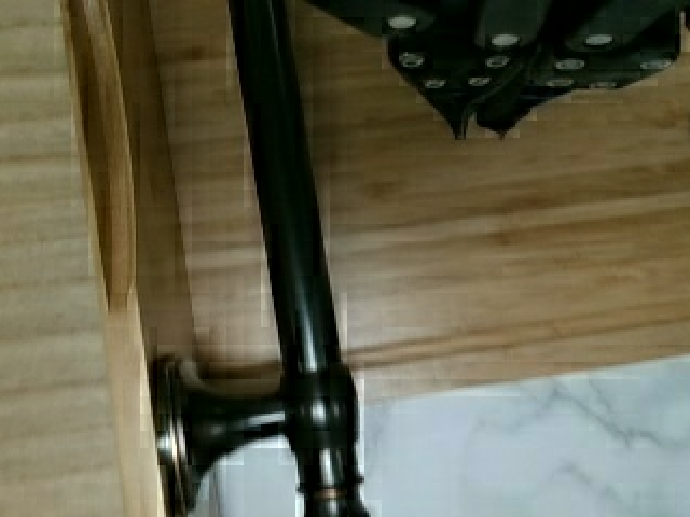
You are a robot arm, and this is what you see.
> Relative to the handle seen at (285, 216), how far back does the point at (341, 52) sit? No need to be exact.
about 66 mm
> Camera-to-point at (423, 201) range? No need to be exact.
about 305 mm
